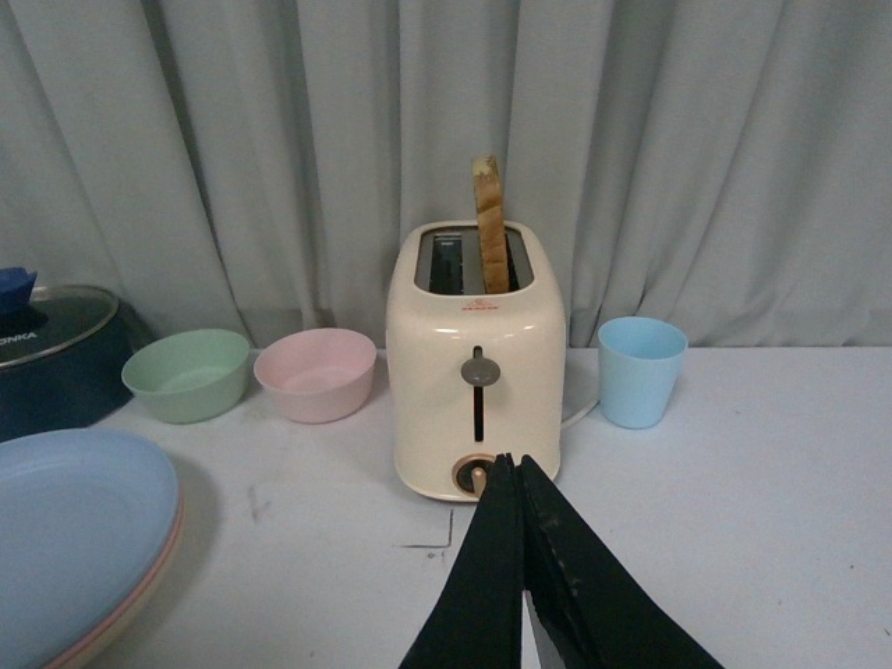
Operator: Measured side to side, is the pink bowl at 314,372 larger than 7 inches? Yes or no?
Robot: no
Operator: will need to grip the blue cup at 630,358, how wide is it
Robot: about 2.6 inches
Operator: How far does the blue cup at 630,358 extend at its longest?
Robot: about 4.0 inches
